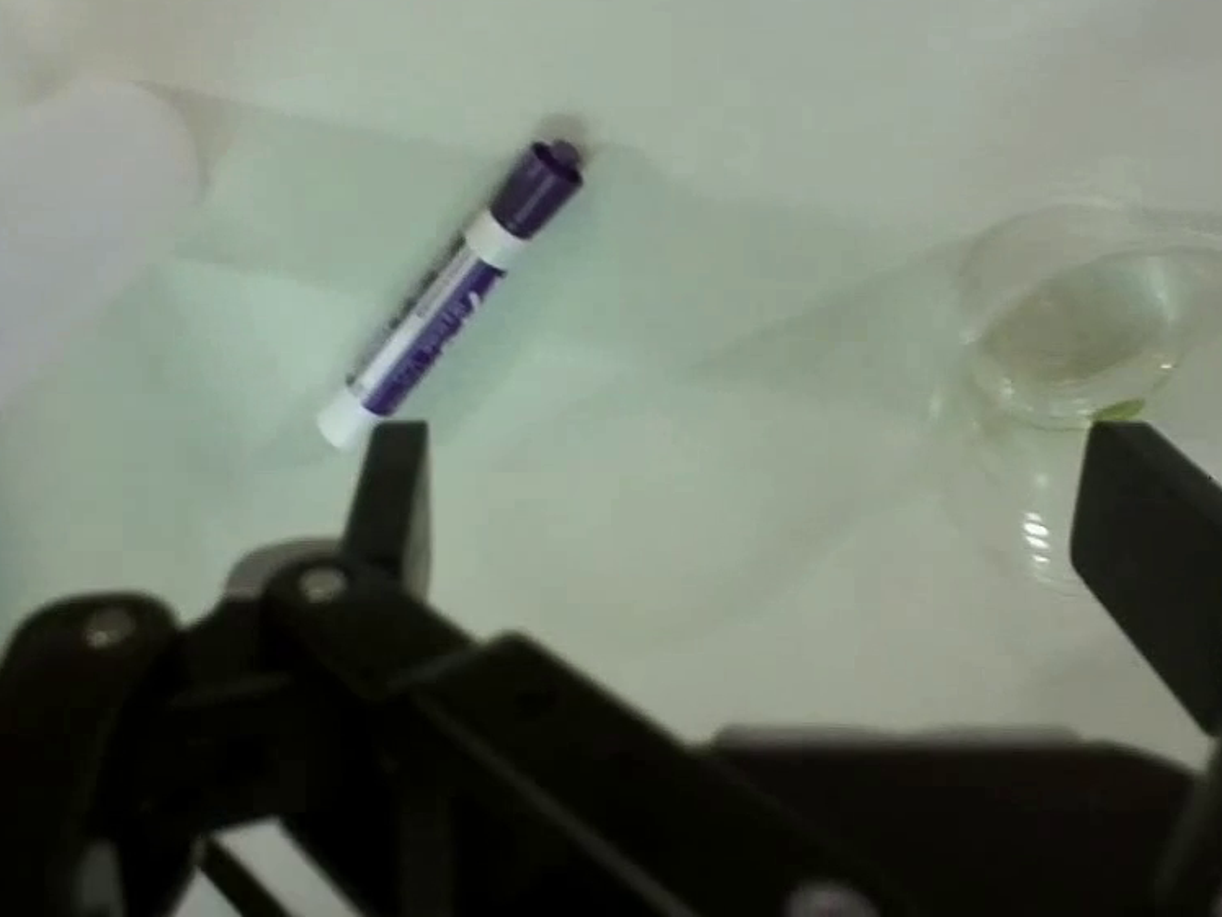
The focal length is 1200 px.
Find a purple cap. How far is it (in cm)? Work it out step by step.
Position in the image: (539, 183)
Opposite edges: (500, 224), (574, 146)
Span in pixels = √((574 − 500)² + (224 − 146)²) = 108 px
Real span ≈ 3.0 cm
Distance from the camera = focal length × real span / span in pixels = 1200 × 3.0 / 108 = 33.3 cm
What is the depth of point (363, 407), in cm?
37.1
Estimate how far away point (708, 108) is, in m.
0.339
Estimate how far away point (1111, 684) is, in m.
0.419
